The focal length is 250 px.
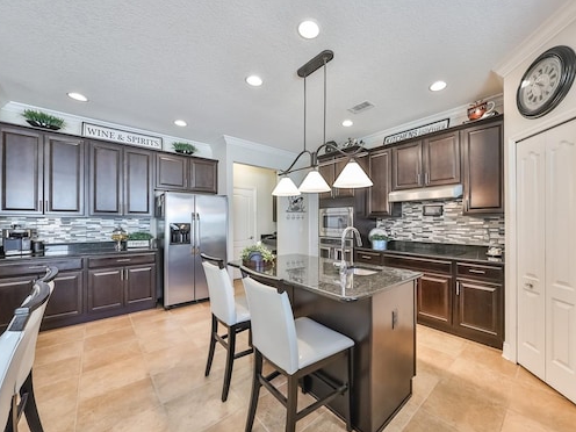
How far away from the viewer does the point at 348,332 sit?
1.59m

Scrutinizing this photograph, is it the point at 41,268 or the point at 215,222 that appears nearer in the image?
the point at 41,268

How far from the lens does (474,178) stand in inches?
102

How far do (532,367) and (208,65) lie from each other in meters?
3.87

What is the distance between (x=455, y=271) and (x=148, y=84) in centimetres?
385

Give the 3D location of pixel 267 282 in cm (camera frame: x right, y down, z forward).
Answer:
(-12, 50, 189)

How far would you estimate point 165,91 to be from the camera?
3.00 m

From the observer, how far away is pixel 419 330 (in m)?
2.80

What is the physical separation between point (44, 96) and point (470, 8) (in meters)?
4.41

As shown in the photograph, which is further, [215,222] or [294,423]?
[215,222]

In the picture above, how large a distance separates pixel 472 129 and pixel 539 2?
4.13 feet

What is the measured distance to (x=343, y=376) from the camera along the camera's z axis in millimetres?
1609

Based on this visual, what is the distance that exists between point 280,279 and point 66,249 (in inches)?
144

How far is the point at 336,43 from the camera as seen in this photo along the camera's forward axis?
2.01m

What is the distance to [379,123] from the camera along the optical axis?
3704 millimetres

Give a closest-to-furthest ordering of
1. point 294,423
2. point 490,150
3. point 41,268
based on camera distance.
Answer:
point 294,423 < point 490,150 < point 41,268

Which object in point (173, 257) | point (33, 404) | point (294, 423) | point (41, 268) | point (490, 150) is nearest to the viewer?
point (294, 423)

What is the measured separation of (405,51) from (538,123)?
1.21m

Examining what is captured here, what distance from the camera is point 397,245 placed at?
370 centimetres

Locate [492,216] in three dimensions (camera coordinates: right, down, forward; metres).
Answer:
(2.48, 0.01, 2.73)

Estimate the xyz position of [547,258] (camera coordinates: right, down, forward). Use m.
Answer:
(2.02, 0.33, 1.71)

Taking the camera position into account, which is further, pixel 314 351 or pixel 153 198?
pixel 153 198

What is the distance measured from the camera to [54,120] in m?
3.61
